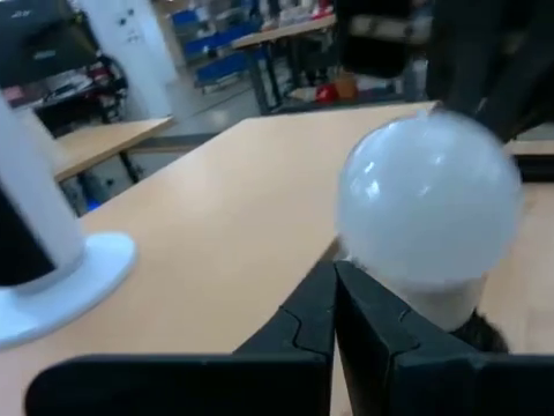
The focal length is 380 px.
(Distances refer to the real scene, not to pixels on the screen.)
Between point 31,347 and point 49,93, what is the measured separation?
2.110 meters

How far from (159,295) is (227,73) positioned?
5326mm

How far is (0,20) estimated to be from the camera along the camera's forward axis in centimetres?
203.1

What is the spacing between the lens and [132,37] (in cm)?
475.2

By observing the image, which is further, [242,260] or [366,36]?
[242,260]

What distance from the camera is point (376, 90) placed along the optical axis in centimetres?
245.3

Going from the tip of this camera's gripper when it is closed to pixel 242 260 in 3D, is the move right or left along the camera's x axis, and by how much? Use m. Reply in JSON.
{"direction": "left", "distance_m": 0.070}

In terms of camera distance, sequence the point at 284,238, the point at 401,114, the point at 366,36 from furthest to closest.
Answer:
1. the point at 401,114
2. the point at 284,238
3. the point at 366,36

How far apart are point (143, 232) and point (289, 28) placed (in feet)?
6.384

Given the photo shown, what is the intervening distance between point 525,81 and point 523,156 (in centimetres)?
58.1

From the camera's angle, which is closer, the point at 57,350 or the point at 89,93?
the point at 57,350

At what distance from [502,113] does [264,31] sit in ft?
8.565

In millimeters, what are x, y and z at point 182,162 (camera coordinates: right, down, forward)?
(-283, -138, 1157)

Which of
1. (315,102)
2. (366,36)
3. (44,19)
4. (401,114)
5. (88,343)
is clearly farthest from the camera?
(315,102)

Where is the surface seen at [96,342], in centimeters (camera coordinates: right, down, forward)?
(-24.8, 18.5, 52.5)

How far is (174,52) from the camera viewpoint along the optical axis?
17.874 feet

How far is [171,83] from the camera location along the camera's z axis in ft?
17.494

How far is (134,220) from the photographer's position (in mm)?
865

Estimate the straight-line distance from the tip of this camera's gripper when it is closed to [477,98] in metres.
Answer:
0.098

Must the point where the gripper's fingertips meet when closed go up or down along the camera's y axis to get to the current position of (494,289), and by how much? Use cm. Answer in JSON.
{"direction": "down", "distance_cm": 7.4}

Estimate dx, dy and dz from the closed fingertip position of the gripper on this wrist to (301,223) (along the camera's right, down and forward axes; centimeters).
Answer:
(2.7, 0.7, 53.9)

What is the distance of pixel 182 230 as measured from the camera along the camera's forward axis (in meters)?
0.752

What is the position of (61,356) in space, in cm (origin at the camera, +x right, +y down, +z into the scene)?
(-29.1, 20.1, 51.9)

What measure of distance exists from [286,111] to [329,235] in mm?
2281

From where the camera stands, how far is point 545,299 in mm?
379

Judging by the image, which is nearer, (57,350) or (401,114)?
(57,350)

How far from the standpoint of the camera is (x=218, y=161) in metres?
1.074
